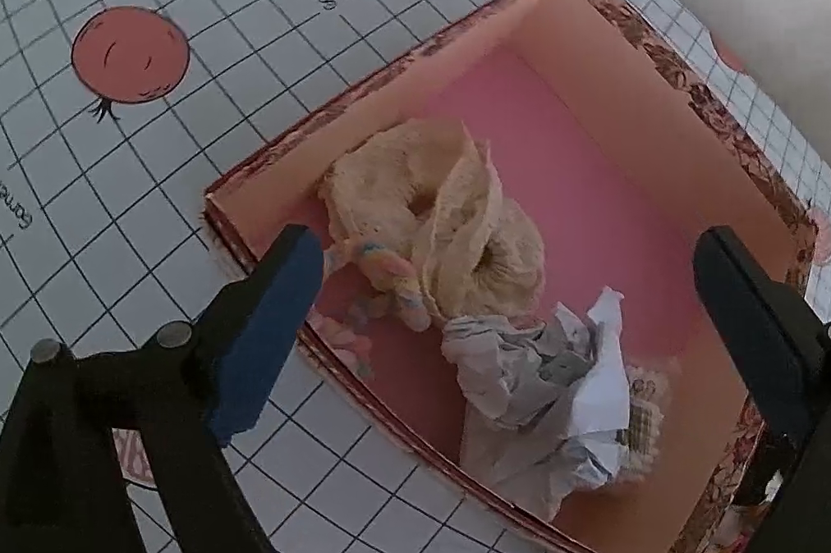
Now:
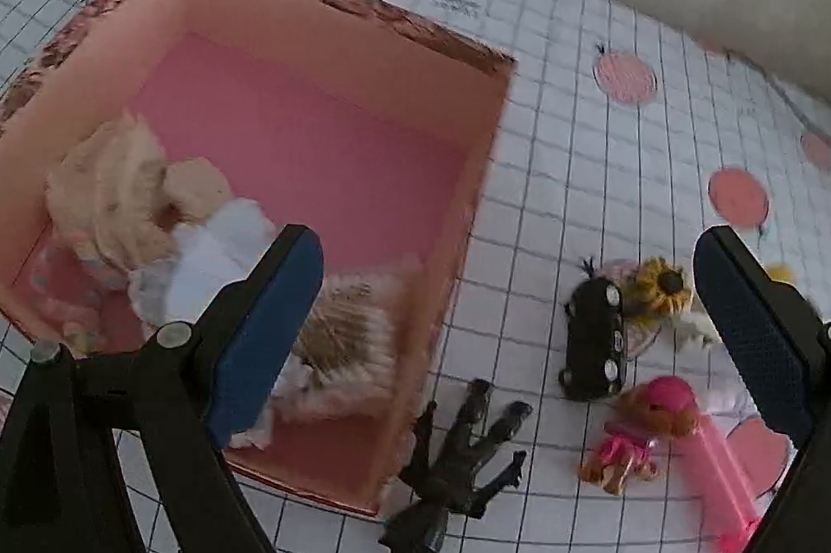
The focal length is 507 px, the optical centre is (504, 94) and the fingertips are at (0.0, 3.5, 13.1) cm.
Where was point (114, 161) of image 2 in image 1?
[459, 190]
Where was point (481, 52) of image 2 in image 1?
[798, 211]
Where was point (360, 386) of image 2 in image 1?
[630, 472]
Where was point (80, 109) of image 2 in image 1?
[405, 100]
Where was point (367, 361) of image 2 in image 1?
[644, 451]
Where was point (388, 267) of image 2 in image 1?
[661, 365]
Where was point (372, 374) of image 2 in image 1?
[642, 463]
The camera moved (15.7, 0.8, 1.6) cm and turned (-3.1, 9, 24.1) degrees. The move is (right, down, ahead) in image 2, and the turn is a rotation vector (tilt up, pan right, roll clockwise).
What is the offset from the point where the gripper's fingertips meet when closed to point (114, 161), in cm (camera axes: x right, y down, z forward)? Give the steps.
Match in image 1: (459, 190)
Lens distortion: too large to triangulate
Estimated depth ≈ 19.6 cm
Right of the camera ≈ -19.4 cm
Down from the camera ≈ 3.3 cm
Offset = (right, down, depth) - fingertips = (-19.4, 3.3, 19.6) - (0.0, 3.5, 13.1) = (-19.4, -0.2, 6.5) cm
Would the fingertips close on that exact spot? no
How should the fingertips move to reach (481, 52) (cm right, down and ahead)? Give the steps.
Match in image 1: (798, 211)
Lens distortion: too large to triangulate
Estimated depth ≈ 27.6 cm
Right of the camera = (x - centre x) × depth / focal length = (481 - 504) × 27.6 / 507 = -1.3 cm
Down from the camera = (y - centre y) × depth / focal length = (52 - 94) × 27.6 / 507 = -2.3 cm
Offset = (right, down, depth) - fingertips = (-1.3, -2.3, 27.6) - (0.0, 3.5, 13.1) = (-1.3, -5.8, 14.5) cm
Would the fingertips close on that exact spot? no
